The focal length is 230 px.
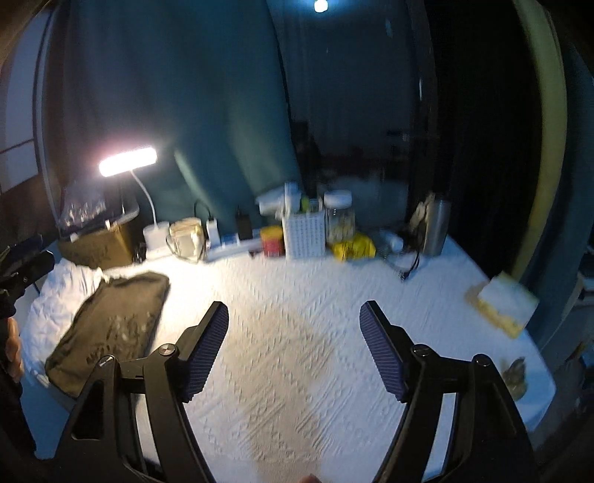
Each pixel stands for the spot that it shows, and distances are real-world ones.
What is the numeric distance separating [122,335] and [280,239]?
0.412 m

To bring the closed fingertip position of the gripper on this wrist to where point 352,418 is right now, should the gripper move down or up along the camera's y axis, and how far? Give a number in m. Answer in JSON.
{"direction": "down", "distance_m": 0.182}

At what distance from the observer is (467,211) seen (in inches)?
24.00

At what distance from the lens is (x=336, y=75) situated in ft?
1.552

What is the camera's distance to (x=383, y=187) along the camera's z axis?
0.642 metres

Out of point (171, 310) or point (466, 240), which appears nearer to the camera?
point (171, 310)

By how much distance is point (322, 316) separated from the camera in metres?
0.384

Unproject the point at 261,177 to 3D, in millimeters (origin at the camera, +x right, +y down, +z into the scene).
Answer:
(-78, -155, 532)

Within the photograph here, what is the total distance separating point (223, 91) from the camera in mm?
392

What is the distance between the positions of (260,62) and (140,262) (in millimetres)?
601

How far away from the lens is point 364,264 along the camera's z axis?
505mm

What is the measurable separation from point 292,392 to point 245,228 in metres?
0.415

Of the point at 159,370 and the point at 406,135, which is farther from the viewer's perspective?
the point at 406,135

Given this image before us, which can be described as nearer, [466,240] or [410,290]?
[410,290]

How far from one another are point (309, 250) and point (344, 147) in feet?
0.990

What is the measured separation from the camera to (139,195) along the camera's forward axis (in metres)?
0.539

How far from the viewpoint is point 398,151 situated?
0.580 metres

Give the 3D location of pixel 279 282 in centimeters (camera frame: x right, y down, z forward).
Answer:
(-3.1, 8.6, 48.1)

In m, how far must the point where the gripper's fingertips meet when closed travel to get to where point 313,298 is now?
0.308

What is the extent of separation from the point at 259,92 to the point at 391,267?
47.2 cm

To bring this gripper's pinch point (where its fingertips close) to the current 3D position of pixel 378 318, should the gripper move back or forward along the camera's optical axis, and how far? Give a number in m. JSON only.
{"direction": "back", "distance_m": 0.037}

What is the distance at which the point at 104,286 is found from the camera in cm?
40.6

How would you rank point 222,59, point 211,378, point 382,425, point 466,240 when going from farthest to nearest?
point 466,240 > point 222,59 > point 211,378 > point 382,425

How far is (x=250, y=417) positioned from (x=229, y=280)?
312 mm

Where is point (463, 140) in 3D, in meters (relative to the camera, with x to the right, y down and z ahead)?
(0.516, -0.307, 0.504)

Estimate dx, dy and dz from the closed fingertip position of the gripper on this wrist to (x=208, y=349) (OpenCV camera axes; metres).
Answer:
(-0.038, 0.010, -0.043)

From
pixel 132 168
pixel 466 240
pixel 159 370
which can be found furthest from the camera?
pixel 466 240
